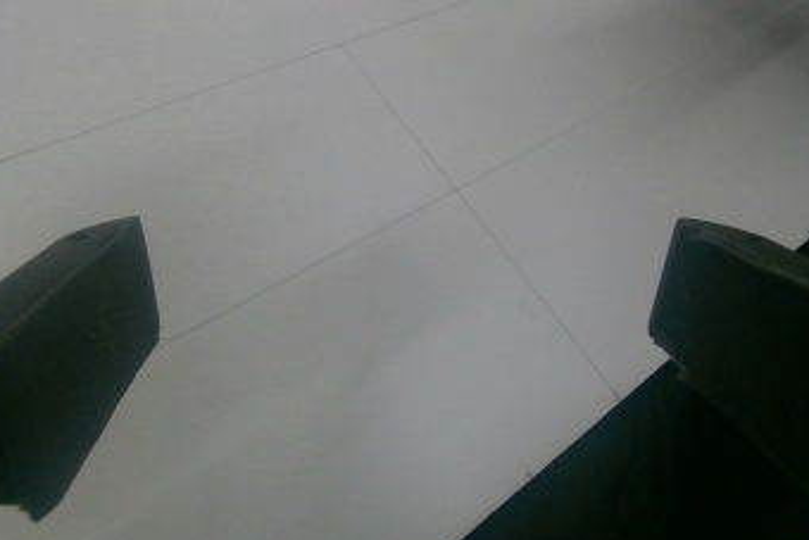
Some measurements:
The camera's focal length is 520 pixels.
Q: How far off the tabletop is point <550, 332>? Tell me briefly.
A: Its height is 0.0 inches.
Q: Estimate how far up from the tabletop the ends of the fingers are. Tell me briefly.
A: I'd estimate 3.3 inches.
